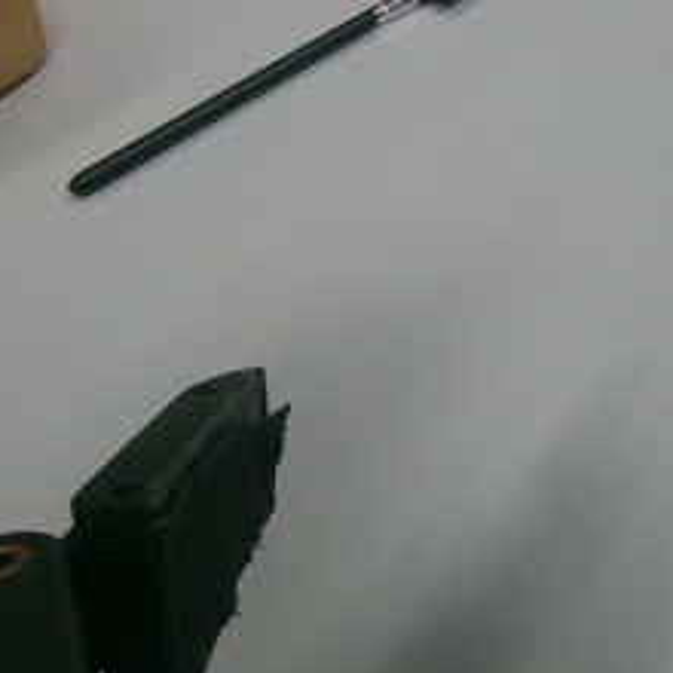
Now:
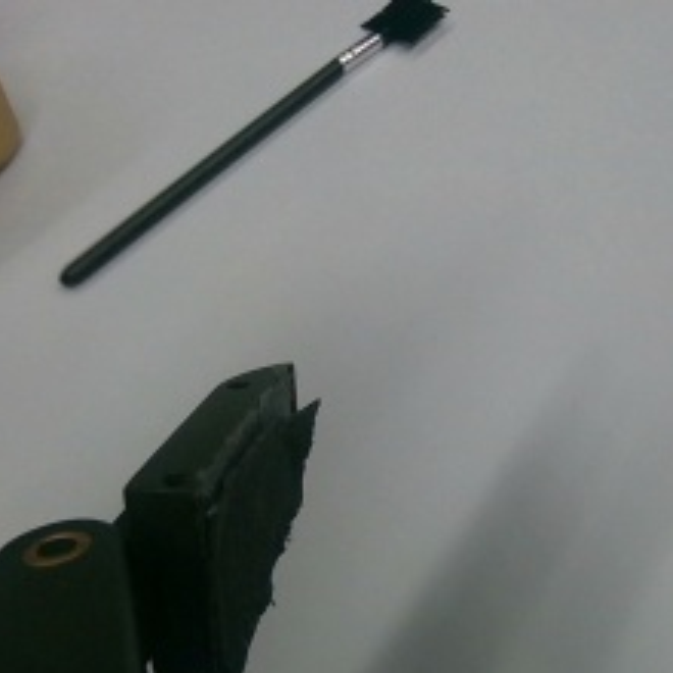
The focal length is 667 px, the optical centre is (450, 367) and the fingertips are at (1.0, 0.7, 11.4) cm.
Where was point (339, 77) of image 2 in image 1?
[372, 28]
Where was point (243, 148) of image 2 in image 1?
[271, 81]
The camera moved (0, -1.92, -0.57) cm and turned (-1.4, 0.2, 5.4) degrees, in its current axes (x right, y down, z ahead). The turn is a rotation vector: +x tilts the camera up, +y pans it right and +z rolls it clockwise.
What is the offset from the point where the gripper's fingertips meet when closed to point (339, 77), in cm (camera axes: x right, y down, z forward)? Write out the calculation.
Same point in image 1: (372, 28)
Lens distortion: small
Corrected for the turn = (372, 28) rotated by (1.4, -0.2, -5.4) degrees = (336, 16)
Parallax in y = 16 - 77 = -61 px
Pixels from centre = 16 - 367 = -351 px
Depth = (focal length * move down - pixels from centre * move ahead) / parallax = (667 * (-1.92) - (-351) * (-0.57)) / (-61) = (-1280.64 - 200.07) / (-61) = -1480.71 / (-61) = 24.3 cm
Right of the camera = (x - centre x) * depth / focal length = (339 - 450) * 24.3 / 667 = -4.0 cm
Down from the camera = (y - centre y) * depth / focal length = (77 - 367) * 24.3 / 667 = -10.6 cm
From the fingertips = (right, down, depth) - fingertips = (-4.0, -10.6, 24.3) - (1.0, 0.7, 11.4) = (-5.0, -11.3, 12.9) cm
Would the fingertips close on that exact spot? no
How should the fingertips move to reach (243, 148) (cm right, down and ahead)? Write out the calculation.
Same point in image 1: (271, 81)
Lens distortion: small
Corrected for the turn = (271, 81) rotated by (1.4, -0.2, -5.4) degrees = (239, 80)
Parallax in y = 80 - 148 = -68 px
Pixels from centre = 80 - 367 = -287 px
Depth = (focal length * move down - pixels from centre * move ahead) / parallax = (667 * (-1.92) - (-287) * (-0.57)) / (-68) = (-1280.64 - 163.59) / (-68) = -1444.23 / (-68) = 21.2 cm
Right of the camera = (x - centre x) * depth / focal length = (243 - 450) * 21.2 / 667 = -6.6 cm
Down from the camera = (y - centre y) * depth / focal length = (148 - 367) * 21.2 / 667 = -7.0 cm
From the fingertips = (right, down, depth) - fingertips = (-6.6, -7.0, 21.2) - (1.0, 0.7, 11.4) = (-7.6, -7.7, 9.8) cm
Would the fingertips close on that exact spot? no
